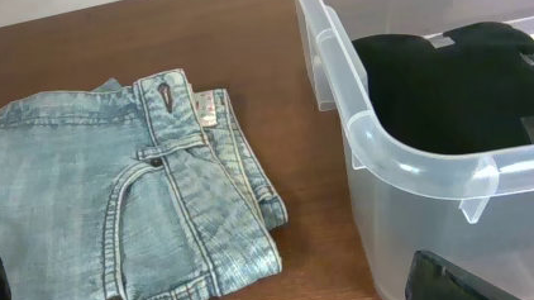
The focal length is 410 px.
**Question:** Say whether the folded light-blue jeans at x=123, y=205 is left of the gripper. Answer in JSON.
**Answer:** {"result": true}

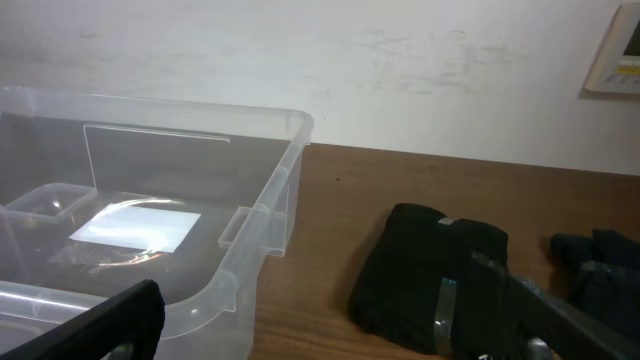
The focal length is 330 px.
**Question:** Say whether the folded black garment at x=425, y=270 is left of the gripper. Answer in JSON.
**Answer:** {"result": false}

